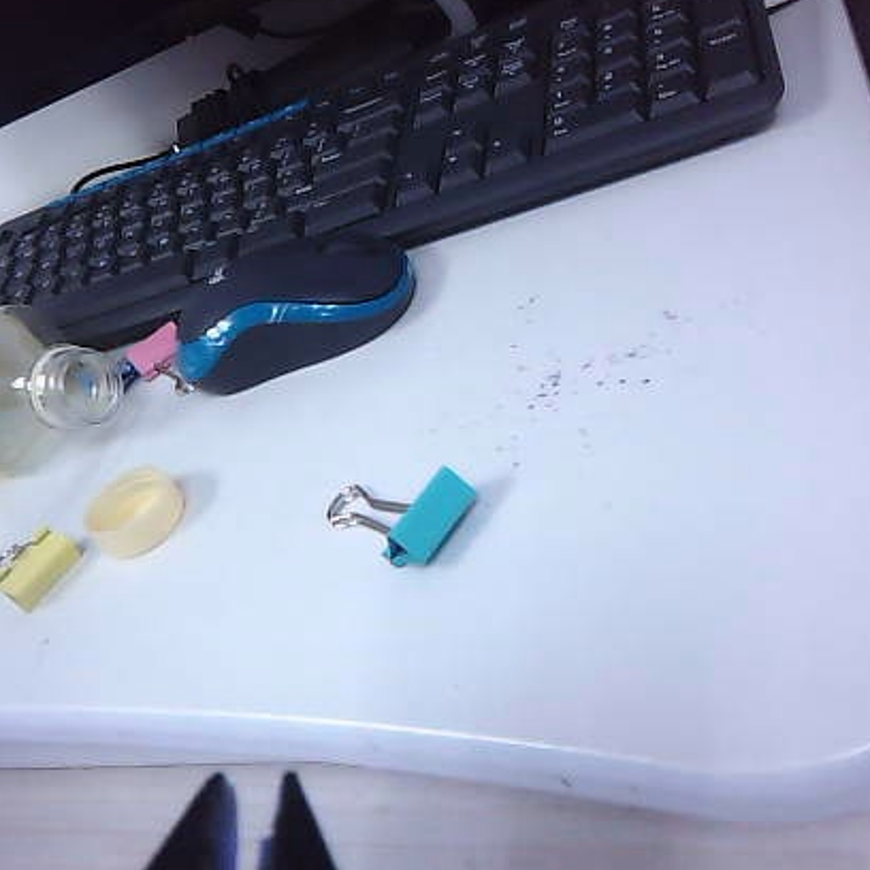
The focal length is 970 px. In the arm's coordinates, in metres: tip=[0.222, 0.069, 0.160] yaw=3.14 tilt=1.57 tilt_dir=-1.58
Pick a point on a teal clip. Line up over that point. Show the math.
Teal clip: pixel (423, 519)
Where the gripper would land: below the picture
Offset right in the picture ≈ -0.008 m
Offset up in the picture ≈ 0.135 m
Picture right, in the arm's axes = (cos(yaw), sin(yaw)) = (cos(3.14), sin(3.14)) = (-1.000, 0.002)
Picture up, in the arm's axes = (-sin(yaw), cos(yaw)) = (-0.002, -1.000)
Move = offset right · picture right + offset up · picture up = -0.008 · (-1.000, 0.002) + 0.135 · (-0.002, -1.000) = (0.008, -0.135) m
Goal = tip + move = (0.222, 0.069) + (0.008, -0.135) = (0.230, -0.066) m
Distance to move = √(0.008² + (-0.135)²) = 0.135 m
Lined up before moving (within 0.02 m)? 0.135 ≥ 0.02, so no
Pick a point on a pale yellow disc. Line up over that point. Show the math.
Pale yellow disc: pixel (137, 510)
Where the gripper would land: below the picture
Offset right in the picture ≈ -0.107 m
Offset up in the picture ≈ 0.191 m
Picture right, in the arm's axes = (cos(yaw), sin(yaw)) = (cos(3.14), sin(3.14)) = (-1.000, 0.002)
Picture up, in the arm's axes = (-sin(yaw), cos(yaw)) = (-0.002, -1.000)
Move = offset right · picture right + offset up · picture up = -0.107 · (-1.000, 0.002) + 0.191 · (-0.002, -1.000) = (0.107, -0.191) m
Goal = tip + move = (0.222, 0.069) + (0.107, -0.191) = (0.329, -0.122) m
Distance to move = √(0.107² + (-0.191)²) = 0.219 m
Lined up before moving (within 0.02 m)? 0.219 ≥ 0.02, so no
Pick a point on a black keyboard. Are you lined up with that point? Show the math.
Black keyboard: pixel (406, 124)
Where the gripper would land: below the picture
Offset right in the picture ≈ 0.009 m
Offset up in the picture ≈ 0.368 m
Picture right, in the arm's axes = (cos(yaw), sin(yaw)) = (cos(3.14), sin(3.14)) = (-1.000, 0.002)
Picture up, in the arm's axes = (-sin(yaw), cos(yaw)) = (-0.002, -1.000)
Move = offset right · picture right + offset up · picture up = 0.009 · (-1.000, 0.002) + 0.368 · (-0.002, -1.000) = (-0.010, -0.368) m
Goal = tip + move = (0.222, 0.069) + (-0.010, -0.368) = (0.212, -0.299) m
Distance to move = √((-0.010)² + (-0.368)²) = 0.368 m
Lined up (within 0.02 m)? 0.368 ≥ 0.02, so no
